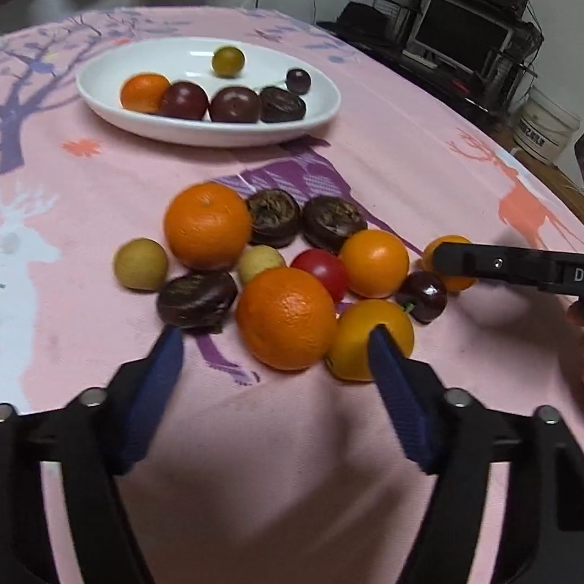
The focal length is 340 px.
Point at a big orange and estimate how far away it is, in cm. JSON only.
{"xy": [286, 319], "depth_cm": 12.5}
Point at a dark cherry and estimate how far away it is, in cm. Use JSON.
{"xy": [423, 294], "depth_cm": 17.1}
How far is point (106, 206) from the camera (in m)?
0.19
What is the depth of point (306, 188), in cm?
23.9
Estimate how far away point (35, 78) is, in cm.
29.1
